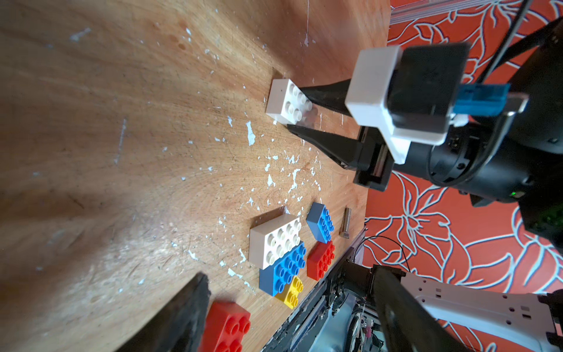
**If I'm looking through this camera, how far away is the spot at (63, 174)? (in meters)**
approx. 0.08 m

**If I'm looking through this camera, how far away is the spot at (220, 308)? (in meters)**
approx. 0.16 m

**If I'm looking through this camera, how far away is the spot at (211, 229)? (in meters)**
approx. 0.15 m

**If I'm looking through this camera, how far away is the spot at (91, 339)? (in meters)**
approx. 0.10 m

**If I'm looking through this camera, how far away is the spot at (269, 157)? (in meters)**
approx. 0.20 m

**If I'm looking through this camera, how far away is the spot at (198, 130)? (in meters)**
approx. 0.13 m

